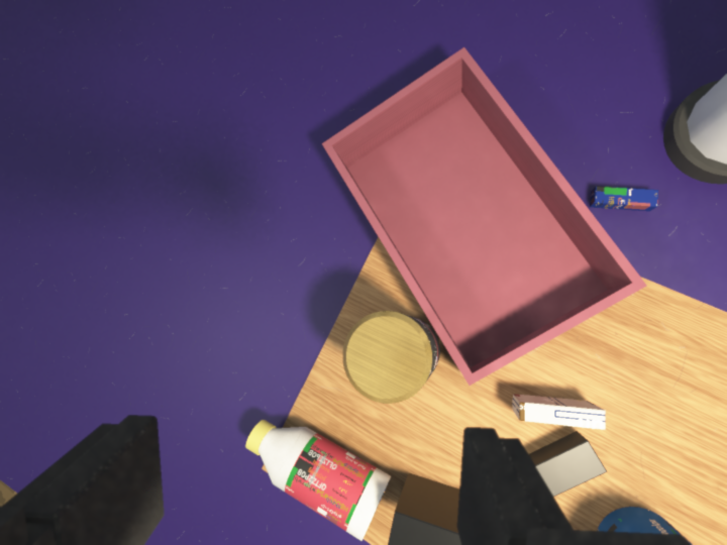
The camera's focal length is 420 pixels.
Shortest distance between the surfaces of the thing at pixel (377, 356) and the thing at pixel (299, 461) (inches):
2.9 in
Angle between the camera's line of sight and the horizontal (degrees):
75°
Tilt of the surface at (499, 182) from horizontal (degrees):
0°
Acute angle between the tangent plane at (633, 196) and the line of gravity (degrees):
90°
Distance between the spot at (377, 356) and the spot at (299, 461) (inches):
5.7 in
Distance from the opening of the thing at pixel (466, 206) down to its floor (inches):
2.2 in
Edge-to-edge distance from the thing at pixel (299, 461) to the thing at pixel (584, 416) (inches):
4.9 in
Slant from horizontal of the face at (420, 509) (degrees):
90°
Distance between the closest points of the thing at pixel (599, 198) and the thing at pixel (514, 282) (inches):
1.1 in
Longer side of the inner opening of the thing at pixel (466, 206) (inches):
9.5 in
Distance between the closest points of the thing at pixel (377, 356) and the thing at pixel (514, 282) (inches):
0.2 in
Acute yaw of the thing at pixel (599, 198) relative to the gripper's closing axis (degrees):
7°
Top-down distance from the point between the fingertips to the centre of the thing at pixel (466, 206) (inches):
5.7 in
